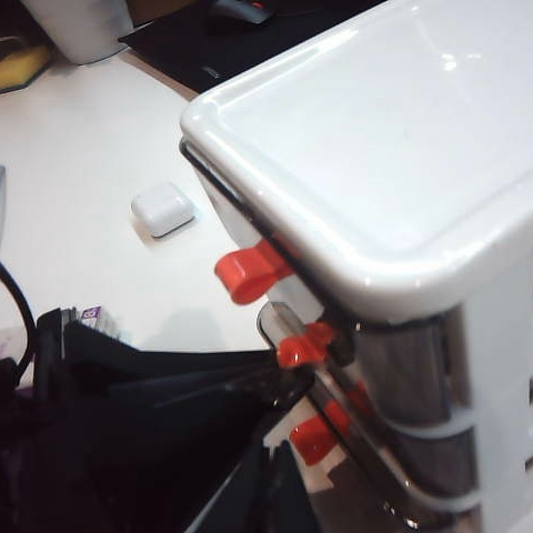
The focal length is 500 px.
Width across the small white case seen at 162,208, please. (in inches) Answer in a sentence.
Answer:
From the image, the width of the small white case seen at 162,208 is estimated at 1.6 inches.
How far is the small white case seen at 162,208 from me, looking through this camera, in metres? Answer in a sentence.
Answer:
Relative to the camera, the small white case seen at 162,208 sits at a depth of 0.405 metres.
